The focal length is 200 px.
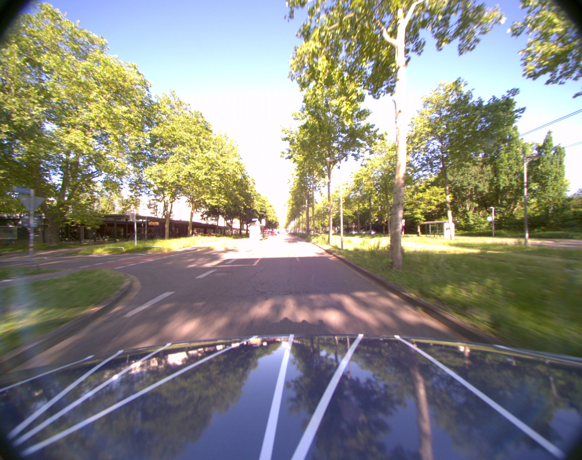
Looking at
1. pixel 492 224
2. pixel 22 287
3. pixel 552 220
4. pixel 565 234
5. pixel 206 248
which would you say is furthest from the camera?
pixel 492 224

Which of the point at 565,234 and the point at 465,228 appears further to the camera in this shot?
the point at 465,228

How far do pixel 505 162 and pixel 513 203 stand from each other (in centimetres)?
702

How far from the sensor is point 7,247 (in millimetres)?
22380

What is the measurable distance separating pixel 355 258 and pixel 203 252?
11839 mm

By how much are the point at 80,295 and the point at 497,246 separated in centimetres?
1975

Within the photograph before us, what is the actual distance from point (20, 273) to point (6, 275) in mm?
377

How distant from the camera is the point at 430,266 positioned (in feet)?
23.8

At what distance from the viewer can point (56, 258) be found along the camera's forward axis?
616 inches

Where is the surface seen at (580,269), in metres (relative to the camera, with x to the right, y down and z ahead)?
(9.41, 1.20, 6.67)

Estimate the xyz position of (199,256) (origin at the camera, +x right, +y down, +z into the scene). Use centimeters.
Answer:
(-613, 161, 1349)

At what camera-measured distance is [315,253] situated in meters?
13.8

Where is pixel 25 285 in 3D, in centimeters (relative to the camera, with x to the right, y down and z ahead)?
(-913, 181, 701)

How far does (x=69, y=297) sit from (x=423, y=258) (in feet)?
34.2

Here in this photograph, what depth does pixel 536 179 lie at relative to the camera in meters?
30.0

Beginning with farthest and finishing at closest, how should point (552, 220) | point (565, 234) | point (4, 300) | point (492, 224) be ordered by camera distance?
point (492, 224)
point (552, 220)
point (565, 234)
point (4, 300)

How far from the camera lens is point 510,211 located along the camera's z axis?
34.0 m

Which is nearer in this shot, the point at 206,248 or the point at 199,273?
the point at 199,273

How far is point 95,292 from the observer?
5.18 m

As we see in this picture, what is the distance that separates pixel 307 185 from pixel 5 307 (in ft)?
137

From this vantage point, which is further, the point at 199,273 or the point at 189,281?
the point at 199,273

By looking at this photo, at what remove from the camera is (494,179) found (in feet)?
112

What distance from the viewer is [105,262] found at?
1219 cm
